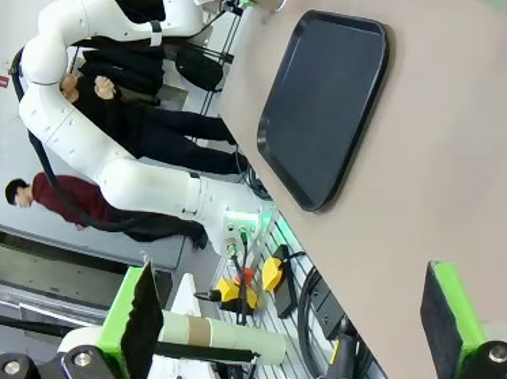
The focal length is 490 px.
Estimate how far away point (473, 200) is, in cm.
39.5
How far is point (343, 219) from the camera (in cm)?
58.1
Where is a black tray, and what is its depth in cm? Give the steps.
Location: (335, 61)
Edges: (287, 188), (352, 18)
Apparent span = √((352 − 287)² + (188 − 18)²) = 182 px
Actual span ≈ 26.3 cm
Distance from the camera = focal length × actual span ÷ apparent span = 490 × 26.3 ÷ 182 = 70.8 cm
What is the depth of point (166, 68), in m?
4.386
